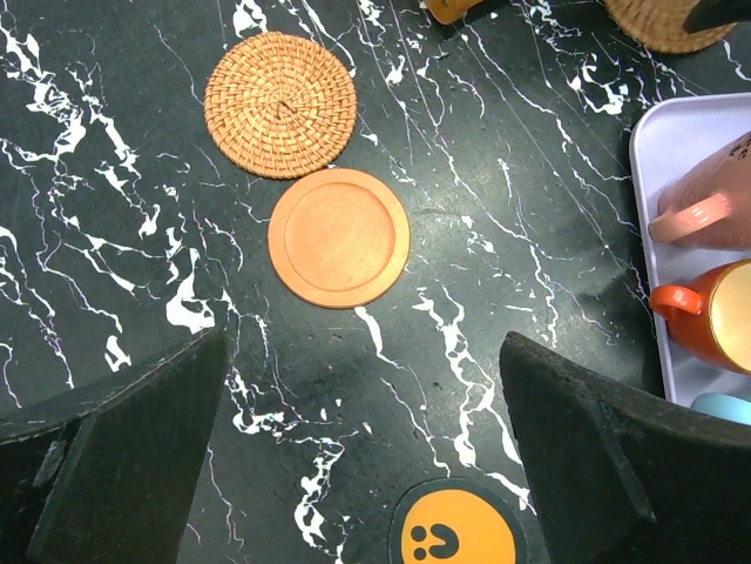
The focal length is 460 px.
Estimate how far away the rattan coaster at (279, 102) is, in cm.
30.5
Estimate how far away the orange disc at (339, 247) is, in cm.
29.6
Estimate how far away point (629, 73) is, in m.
0.32
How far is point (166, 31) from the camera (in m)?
0.30
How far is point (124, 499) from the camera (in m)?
0.09
